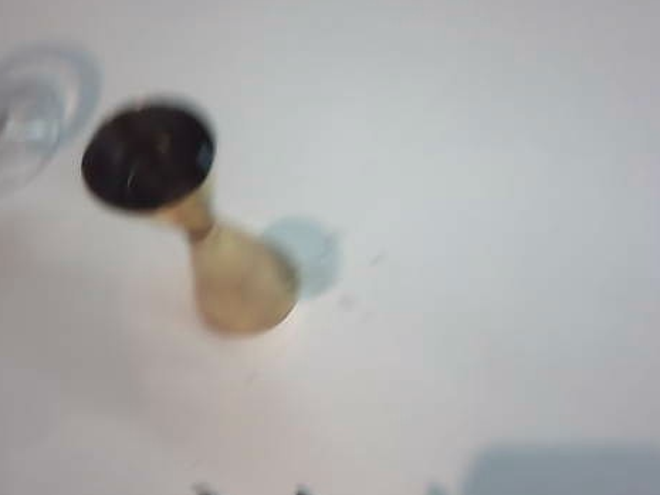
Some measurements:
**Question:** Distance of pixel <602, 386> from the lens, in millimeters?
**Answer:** I'd say 282mm.

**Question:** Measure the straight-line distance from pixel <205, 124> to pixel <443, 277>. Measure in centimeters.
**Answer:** I get 14.6cm.

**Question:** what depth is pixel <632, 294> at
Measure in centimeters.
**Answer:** Around 30.0cm.

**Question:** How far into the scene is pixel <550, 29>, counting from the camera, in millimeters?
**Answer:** The camera is 380mm from pixel <550, 29>.

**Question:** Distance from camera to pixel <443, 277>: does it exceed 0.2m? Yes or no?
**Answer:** Yes

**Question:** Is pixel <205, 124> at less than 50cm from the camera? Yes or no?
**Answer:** Yes

